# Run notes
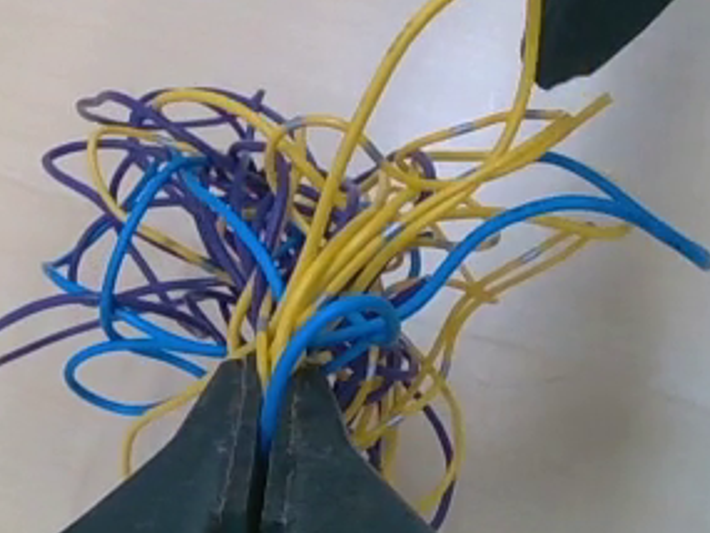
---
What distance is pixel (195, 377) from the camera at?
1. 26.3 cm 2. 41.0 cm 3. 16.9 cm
1
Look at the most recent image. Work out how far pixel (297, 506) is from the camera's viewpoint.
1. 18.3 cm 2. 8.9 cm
2
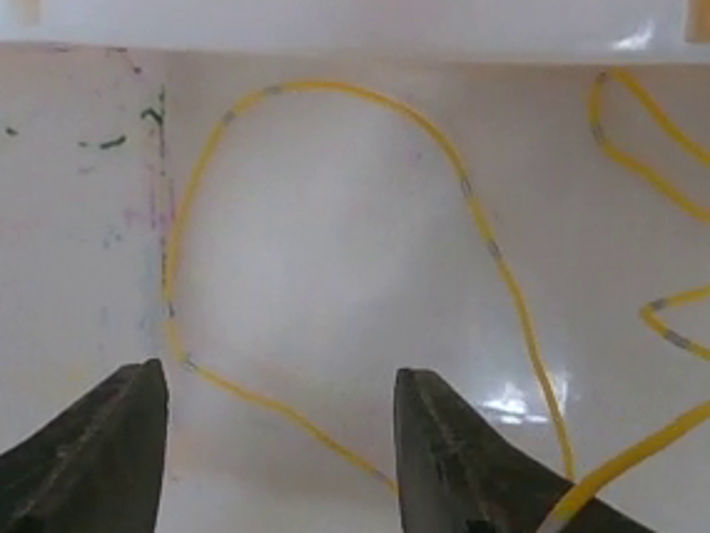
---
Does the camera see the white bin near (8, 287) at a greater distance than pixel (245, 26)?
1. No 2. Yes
2
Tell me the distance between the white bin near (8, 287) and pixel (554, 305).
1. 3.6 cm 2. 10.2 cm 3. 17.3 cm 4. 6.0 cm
2
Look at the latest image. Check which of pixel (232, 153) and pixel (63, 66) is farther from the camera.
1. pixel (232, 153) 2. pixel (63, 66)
1
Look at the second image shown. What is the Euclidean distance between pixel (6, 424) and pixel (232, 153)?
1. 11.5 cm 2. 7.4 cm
2
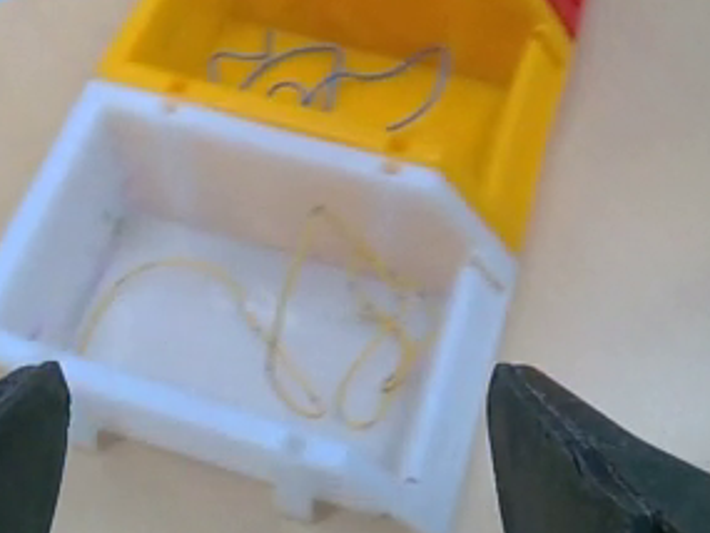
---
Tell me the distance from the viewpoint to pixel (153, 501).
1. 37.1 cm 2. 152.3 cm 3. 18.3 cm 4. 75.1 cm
1
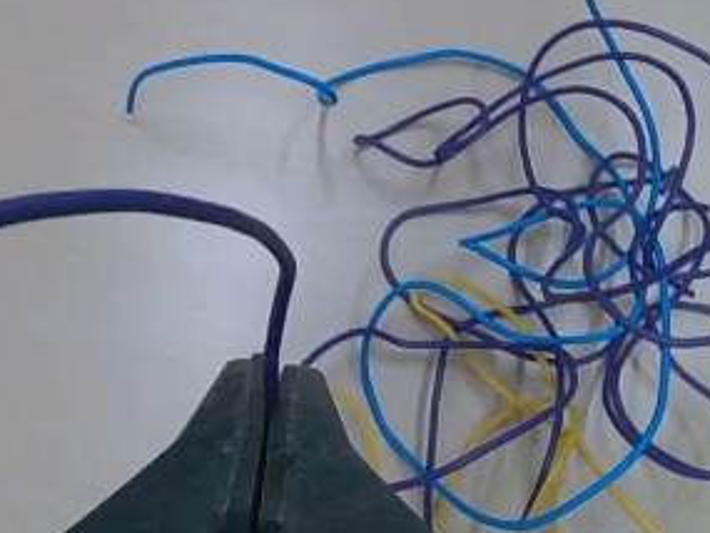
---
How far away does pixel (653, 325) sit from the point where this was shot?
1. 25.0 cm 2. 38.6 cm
1
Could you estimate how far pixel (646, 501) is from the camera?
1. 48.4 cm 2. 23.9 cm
2
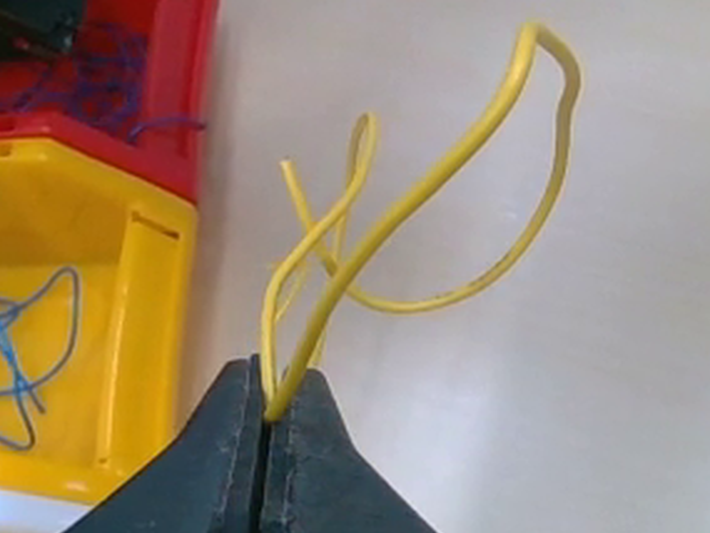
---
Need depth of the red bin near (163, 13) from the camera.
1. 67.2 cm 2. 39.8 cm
2
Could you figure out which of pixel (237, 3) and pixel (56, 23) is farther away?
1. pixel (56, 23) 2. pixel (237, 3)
2
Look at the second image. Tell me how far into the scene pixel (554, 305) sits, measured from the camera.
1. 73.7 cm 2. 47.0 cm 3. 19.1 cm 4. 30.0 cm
3
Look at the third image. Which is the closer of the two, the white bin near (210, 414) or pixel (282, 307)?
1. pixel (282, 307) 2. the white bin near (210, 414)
2
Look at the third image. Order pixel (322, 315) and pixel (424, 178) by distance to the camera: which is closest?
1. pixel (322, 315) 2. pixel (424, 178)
2
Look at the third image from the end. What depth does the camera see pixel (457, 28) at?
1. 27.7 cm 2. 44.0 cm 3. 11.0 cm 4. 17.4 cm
2
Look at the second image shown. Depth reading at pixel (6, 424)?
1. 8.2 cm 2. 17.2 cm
2
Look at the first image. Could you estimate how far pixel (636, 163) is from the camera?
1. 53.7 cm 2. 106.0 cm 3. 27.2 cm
3
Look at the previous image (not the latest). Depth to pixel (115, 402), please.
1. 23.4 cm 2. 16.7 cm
1
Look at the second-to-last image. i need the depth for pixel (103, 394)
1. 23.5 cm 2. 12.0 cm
1
